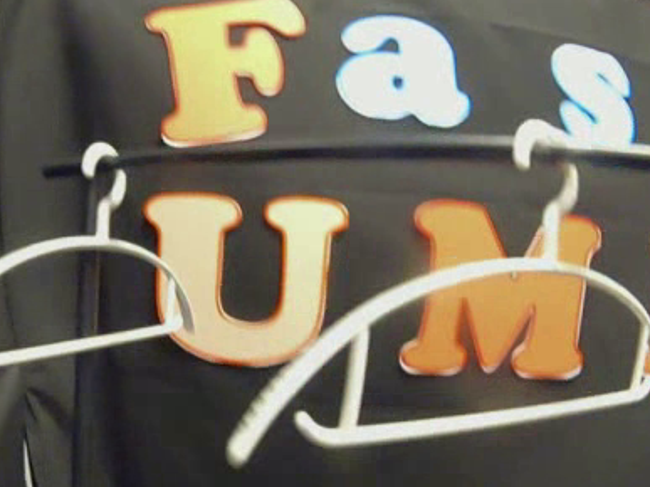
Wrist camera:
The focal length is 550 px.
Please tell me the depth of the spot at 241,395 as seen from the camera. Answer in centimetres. About 82.6 centimeters
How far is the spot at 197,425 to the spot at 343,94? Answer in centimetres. About 64.1 centimeters
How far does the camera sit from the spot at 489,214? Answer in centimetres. About 78.9 centimeters
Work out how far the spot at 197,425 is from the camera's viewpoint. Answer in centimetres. About 83.2 centimeters
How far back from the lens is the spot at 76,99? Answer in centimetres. About 78.3 centimeters
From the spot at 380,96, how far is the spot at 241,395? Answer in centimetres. About 56.7 centimeters
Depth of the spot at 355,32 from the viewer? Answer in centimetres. About 77.3 centimeters
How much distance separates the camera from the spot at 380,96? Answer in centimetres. About 77.7 centimeters
